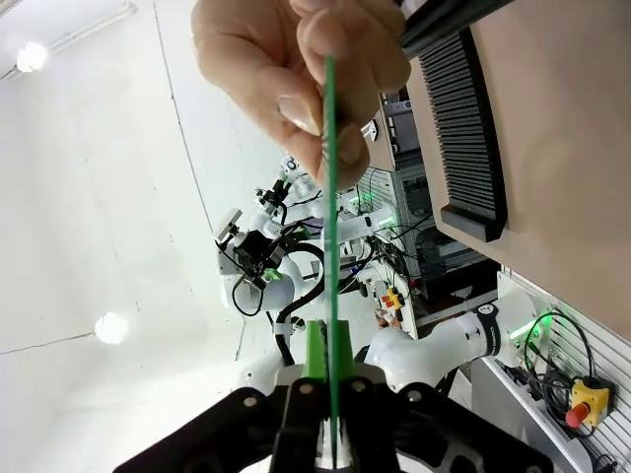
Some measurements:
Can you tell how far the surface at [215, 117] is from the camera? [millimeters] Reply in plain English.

From the viewpoint of this photo, the surface at [215, 117] is 4691 millimeters away.

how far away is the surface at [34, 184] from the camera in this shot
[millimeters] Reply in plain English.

From where the picture was taken, the surface at [34, 184] is about 4056 millimeters away.

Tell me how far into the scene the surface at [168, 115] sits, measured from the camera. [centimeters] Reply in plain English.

The range from the camera to the surface at [168, 115] is 453.1 centimeters.

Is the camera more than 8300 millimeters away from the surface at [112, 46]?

no

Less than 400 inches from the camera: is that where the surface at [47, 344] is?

yes

